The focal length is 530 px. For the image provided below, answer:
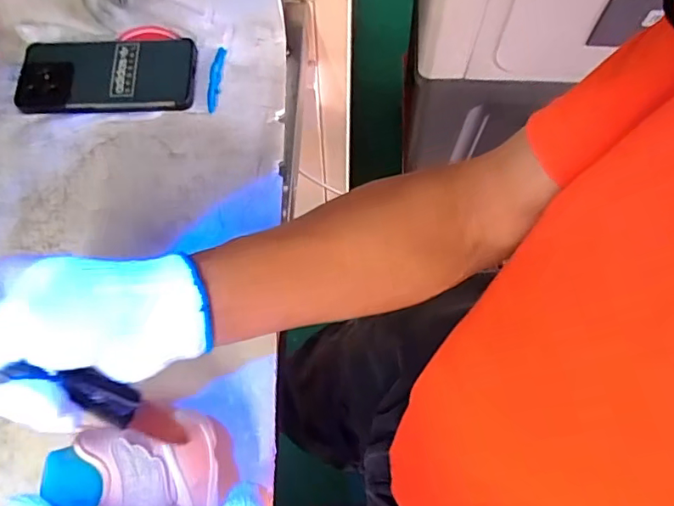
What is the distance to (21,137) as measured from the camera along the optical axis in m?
0.50

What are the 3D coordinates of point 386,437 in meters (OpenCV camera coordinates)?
(0.051, 0.191, 0.549)

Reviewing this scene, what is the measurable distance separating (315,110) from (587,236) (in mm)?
531

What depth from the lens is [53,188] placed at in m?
0.48

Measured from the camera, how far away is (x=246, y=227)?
0.46 m

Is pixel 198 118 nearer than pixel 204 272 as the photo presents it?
No

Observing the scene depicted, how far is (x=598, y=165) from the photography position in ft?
0.90

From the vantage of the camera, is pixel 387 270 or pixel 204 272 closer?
pixel 204 272

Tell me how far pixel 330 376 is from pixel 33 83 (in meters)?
0.45

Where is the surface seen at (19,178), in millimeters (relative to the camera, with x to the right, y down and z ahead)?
(-289, -68, 483)

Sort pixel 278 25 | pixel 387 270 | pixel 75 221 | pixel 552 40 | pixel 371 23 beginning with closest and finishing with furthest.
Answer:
1. pixel 387 270
2. pixel 75 221
3. pixel 278 25
4. pixel 552 40
5. pixel 371 23

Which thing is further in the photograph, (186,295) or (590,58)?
(590,58)

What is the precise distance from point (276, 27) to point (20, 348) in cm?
39.5

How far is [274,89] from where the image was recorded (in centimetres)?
52.8

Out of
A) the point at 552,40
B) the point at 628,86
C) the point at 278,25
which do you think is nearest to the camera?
the point at 628,86

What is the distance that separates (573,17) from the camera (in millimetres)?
711

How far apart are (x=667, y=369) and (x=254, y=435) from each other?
11.25 inches

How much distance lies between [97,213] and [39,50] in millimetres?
188

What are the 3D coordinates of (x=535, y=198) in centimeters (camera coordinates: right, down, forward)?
(12.8, -3.5, 34.3)

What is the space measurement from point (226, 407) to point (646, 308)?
0.981 ft

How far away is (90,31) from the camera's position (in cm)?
53.6

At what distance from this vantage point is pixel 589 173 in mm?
278

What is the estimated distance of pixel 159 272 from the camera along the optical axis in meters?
0.30
